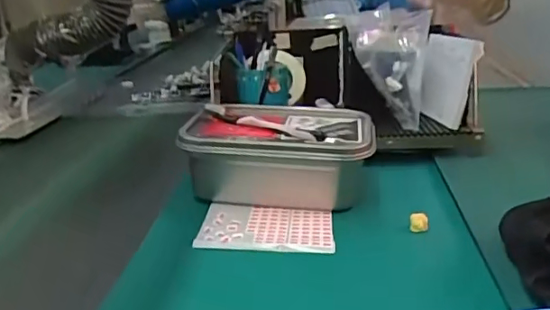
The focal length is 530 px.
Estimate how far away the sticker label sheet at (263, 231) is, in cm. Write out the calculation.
Endpoints: (200, 227), (333, 233)
True size ≈ 15.2 cm
Size in pixels = sqrt((333 - 200)^2 + (233 - 227)^2) = 133 px
Distance = focal length * true size / size in pixels = 530 * 15.2 / 133 = 60.6 cm
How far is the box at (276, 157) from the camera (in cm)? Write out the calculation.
Endpoints: (175, 142), (375, 151)
True size ≈ 25.9 cm
Size in pixels = sqrt((375 - 175)^2 + (151 - 142)^2) = 200 px
Distance = focal length * true size / size in pixels = 530 * 25.9 / 200 = 68.6 cm
